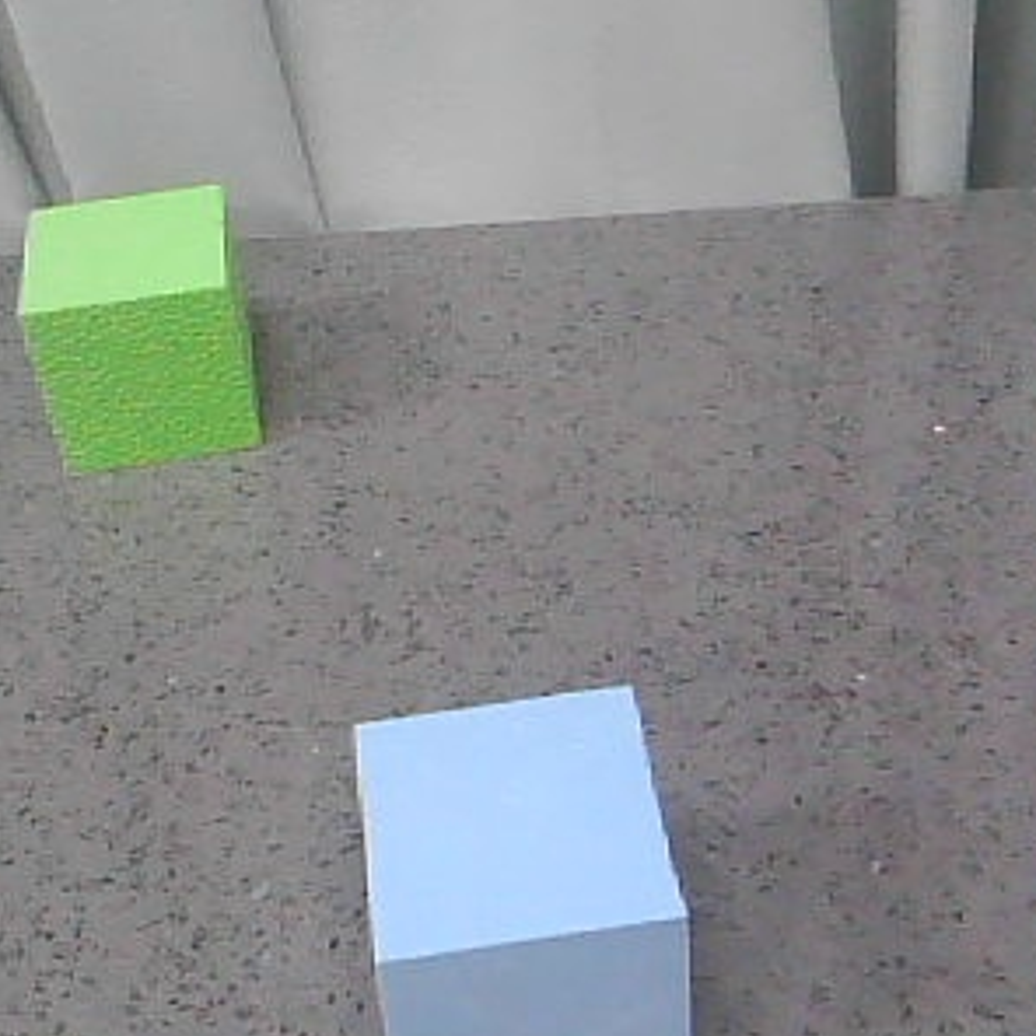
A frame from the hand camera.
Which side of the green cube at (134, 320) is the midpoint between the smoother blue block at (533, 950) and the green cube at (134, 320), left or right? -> Right.
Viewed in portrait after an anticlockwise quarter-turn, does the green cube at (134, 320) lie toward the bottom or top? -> Bottom.
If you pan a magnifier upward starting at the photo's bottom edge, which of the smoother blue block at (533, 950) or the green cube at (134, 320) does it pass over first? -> The smoother blue block.
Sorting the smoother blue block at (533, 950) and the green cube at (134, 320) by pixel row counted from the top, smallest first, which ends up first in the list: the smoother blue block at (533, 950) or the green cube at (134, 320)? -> The green cube.
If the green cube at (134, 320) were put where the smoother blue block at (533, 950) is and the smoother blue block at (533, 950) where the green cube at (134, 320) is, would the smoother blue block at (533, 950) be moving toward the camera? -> No.
